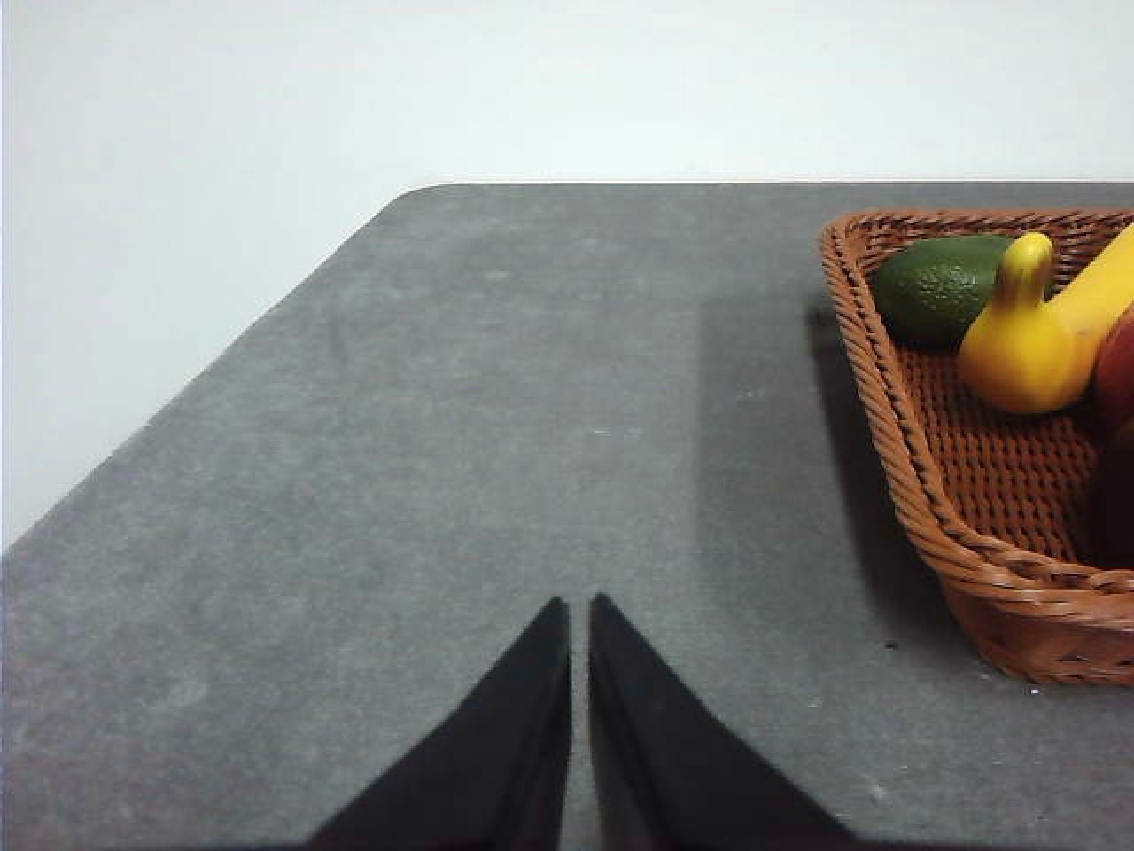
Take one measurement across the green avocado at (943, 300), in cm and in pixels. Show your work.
Actual span ≈ 5.5 cm
Opposite edges: (940, 238), (947, 350)
Apparent span = √((947 - 940)² + (350 - 238)²) = 112 px
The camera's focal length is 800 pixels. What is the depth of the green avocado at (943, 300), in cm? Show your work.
Depth = focal length · actual span / apparent span = 800 · 5.5 / 112 = 39.3 cm
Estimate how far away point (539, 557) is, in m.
0.310
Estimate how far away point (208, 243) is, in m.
0.781
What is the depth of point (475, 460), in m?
0.366
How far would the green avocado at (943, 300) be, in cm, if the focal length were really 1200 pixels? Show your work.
Depth = focal length · actual span / apparent span = 1200 · 5.5 / 112 = 58.9 cm
